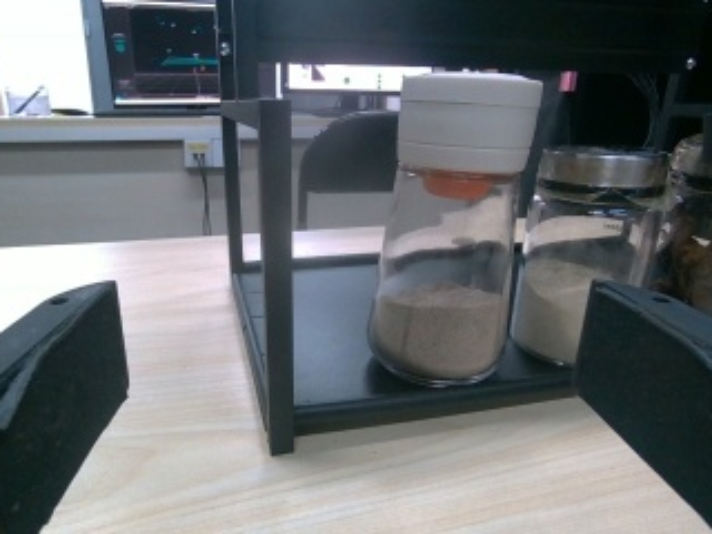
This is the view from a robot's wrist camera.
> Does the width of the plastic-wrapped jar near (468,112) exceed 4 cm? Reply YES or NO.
YES.
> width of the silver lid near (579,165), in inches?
0.7 in.
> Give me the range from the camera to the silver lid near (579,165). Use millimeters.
252 mm.
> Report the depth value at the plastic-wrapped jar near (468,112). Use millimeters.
193 mm.
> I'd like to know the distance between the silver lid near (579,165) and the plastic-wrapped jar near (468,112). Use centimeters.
9.9 cm.
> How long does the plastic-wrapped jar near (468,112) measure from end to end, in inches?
5.8 in.
